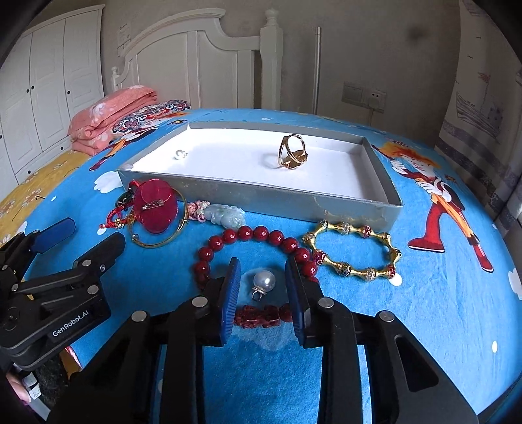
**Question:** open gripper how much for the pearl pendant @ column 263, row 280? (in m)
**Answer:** My estimate is 0.013 metres.

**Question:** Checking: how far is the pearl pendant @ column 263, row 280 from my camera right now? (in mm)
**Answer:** About 117 millimetres.

